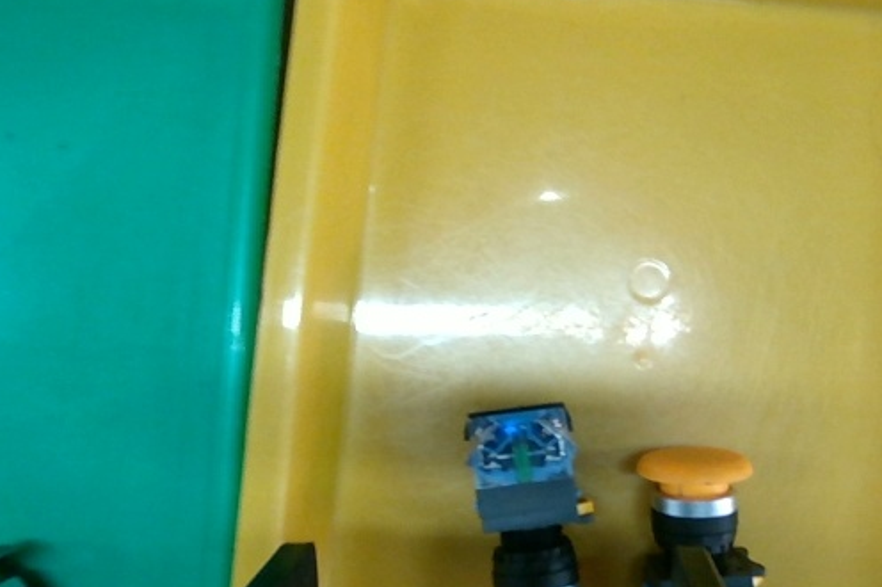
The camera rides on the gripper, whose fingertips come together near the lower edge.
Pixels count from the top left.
### The yellow tray seen at (685, 166) - right of the hand or not?
1. Yes 2. No
1

### Compared with the jaws, is the green tray seen at (127, 20) on the left or the right?
1. left 2. right
1

### Going 0.21 m along the direction the fingers point: short of the green tray seen at (127, 20) still?
1. Yes 2. No
2

